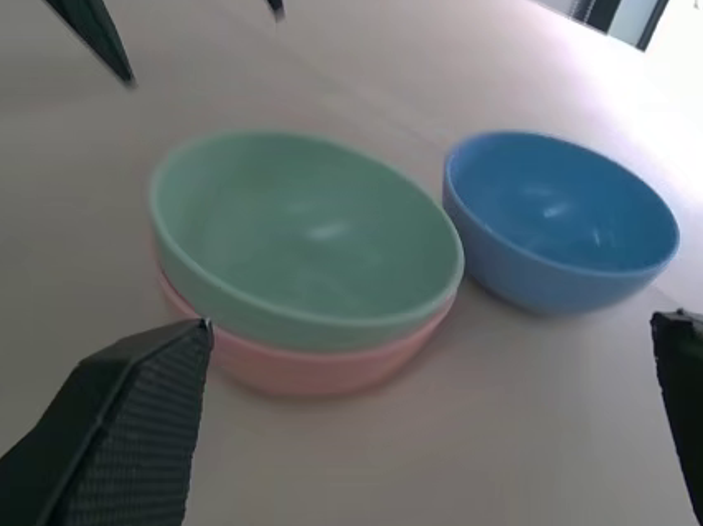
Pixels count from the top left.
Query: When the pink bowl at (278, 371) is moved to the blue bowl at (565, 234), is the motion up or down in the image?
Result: up
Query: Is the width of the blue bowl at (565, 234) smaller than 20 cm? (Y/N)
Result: Y
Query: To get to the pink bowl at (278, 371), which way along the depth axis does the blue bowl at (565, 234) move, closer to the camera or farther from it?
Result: closer
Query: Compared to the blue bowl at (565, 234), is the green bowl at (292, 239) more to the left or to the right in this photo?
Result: left
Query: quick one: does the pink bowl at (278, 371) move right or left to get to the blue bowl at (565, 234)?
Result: right
